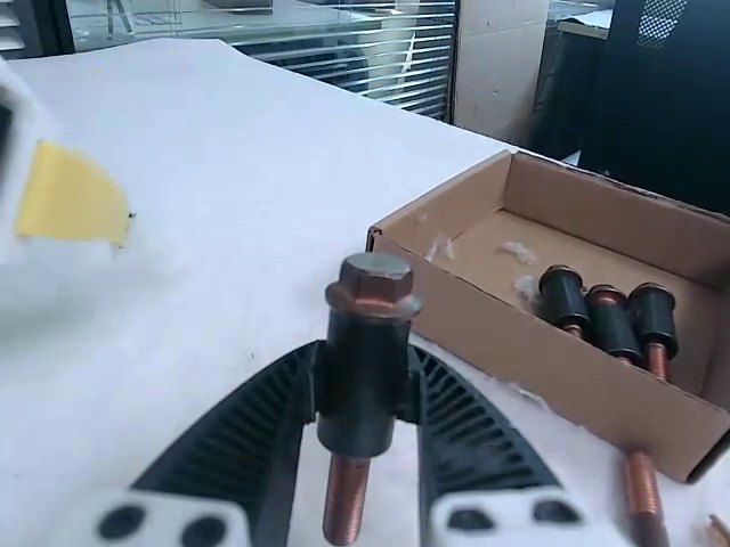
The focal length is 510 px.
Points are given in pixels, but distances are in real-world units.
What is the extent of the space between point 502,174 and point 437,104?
1.017 m

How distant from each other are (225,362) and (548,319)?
0.150 meters

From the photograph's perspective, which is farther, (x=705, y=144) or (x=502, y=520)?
(x=705, y=144)

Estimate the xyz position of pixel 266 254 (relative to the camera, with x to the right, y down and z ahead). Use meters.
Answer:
(-0.061, -0.011, 0.286)

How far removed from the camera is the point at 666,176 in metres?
0.617

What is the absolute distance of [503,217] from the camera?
0.348 metres

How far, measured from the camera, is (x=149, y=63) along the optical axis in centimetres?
57.1

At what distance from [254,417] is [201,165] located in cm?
30.9

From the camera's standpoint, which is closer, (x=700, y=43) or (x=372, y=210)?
(x=372, y=210)

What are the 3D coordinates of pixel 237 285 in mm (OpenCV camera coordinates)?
(-70, 6, 261)

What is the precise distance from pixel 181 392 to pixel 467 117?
121.4cm

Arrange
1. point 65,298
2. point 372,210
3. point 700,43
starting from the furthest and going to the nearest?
point 700,43, point 372,210, point 65,298

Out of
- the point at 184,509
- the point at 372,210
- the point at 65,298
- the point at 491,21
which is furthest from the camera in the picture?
the point at 491,21

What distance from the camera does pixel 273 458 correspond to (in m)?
0.089

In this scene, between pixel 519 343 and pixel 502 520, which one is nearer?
pixel 502 520

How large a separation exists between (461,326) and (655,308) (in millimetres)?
94

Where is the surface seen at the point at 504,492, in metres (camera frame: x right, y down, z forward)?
(0.020, 0.035, 0.081)

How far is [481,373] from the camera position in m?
0.227

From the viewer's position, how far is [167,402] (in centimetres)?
19.6

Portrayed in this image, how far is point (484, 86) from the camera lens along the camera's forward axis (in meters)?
1.267

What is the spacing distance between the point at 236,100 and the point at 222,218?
232 mm

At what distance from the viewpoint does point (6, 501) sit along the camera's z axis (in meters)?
0.158

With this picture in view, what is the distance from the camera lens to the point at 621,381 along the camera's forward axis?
187 millimetres
